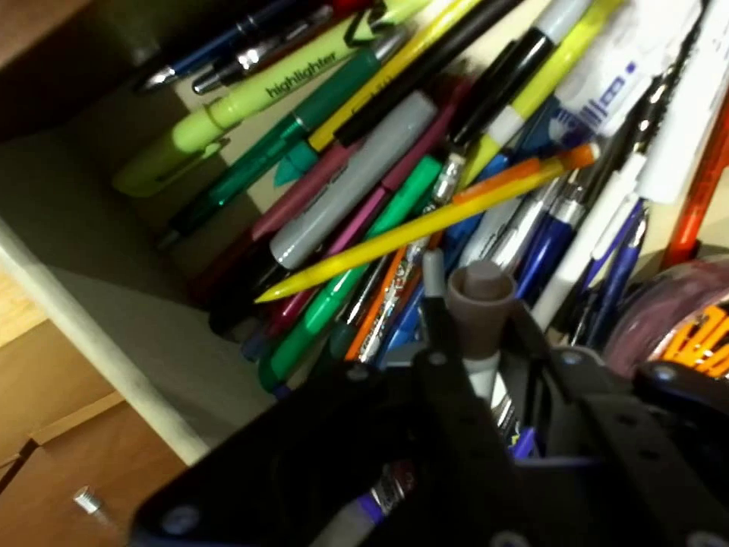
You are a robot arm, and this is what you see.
Which sits further from the lens, the heaped pens at pixel (354, 181) or the white pen at pixel (482, 327)?

the heaped pens

Find out if pixel (651, 188) is farther than 15 centimetres from the camera
Return a boolean.

true

What's the difference between how far pixel (310, 365) is and how far pixel (238, 86) is from the camera? Round it. Write numbers in words.

six centimetres

How far is the yellow pencil at pixel (414, 230) away from the yellow-green highlighter at pixel (263, 98)? Round it. Write numbers in words.

eight centimetres

What's the 3D distance the heaped pens at pixel (354, 181) to the white pen at pixel (482, 327)? Round it. Write numbers in words.

eight centimetres

